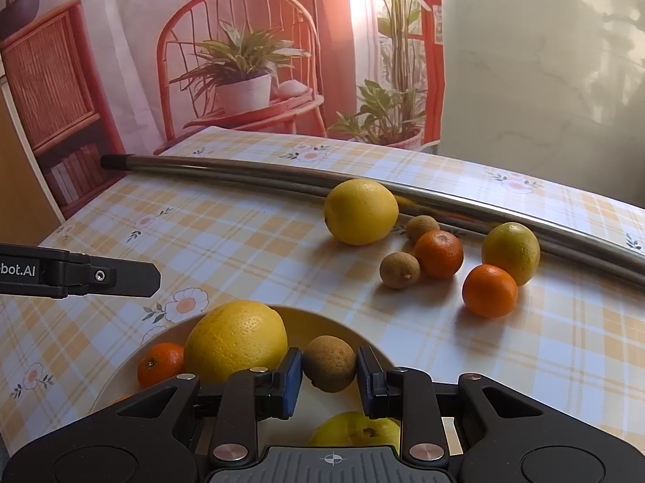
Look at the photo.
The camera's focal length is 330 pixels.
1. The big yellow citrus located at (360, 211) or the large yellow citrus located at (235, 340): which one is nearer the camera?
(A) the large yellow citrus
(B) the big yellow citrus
A
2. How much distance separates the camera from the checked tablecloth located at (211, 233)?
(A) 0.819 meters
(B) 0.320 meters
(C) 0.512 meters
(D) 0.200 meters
B
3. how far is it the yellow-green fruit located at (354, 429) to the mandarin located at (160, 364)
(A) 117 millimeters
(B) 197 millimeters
A
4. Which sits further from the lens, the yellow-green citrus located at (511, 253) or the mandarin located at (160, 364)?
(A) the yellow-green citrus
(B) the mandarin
A
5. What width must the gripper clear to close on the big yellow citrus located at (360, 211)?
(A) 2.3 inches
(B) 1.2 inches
A
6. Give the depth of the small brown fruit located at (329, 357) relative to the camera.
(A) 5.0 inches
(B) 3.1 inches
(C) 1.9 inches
A
